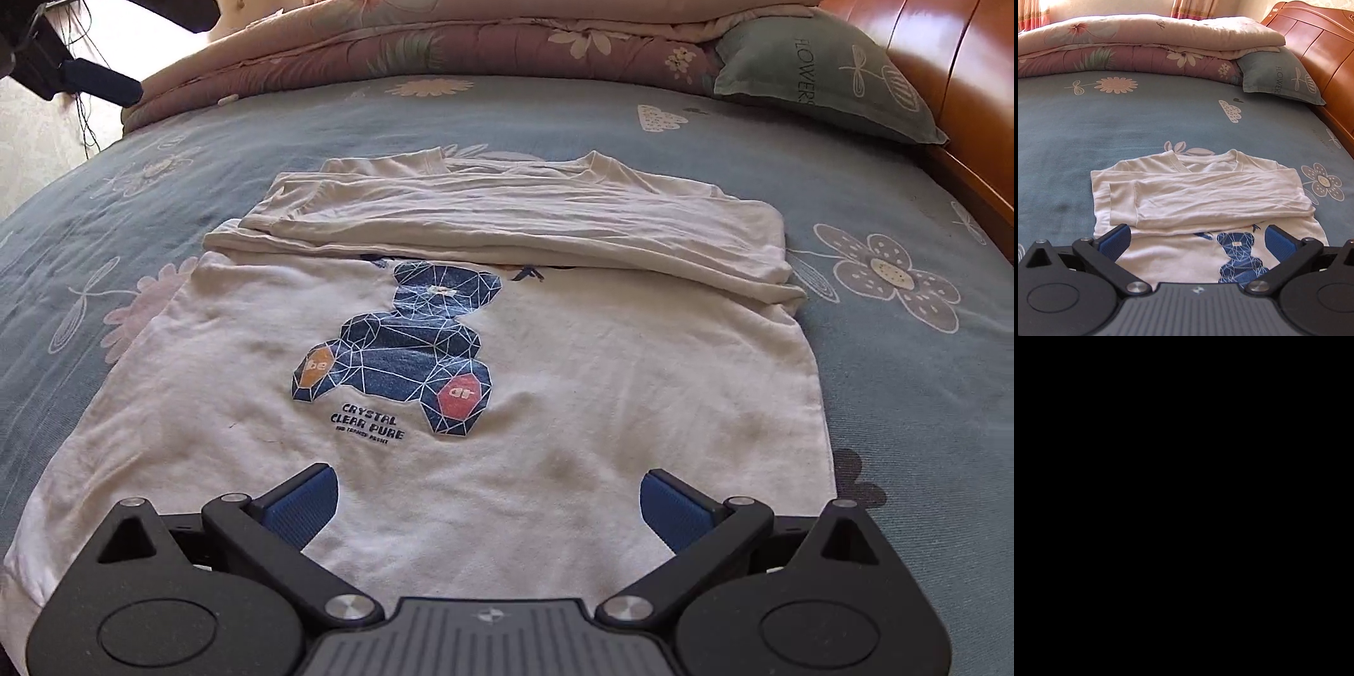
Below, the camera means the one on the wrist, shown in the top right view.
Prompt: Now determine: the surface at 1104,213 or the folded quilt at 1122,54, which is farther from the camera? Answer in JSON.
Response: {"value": "folded quilt at 1122,54"}

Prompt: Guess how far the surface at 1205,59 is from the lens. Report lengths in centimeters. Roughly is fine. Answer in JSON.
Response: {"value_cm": 80}

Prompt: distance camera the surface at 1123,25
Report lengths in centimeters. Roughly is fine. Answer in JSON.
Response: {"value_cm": 64}

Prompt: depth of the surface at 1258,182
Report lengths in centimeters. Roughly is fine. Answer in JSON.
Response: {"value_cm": 43}

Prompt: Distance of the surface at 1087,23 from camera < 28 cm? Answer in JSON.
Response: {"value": false}

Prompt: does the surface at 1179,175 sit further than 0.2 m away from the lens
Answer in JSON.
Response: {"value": true}

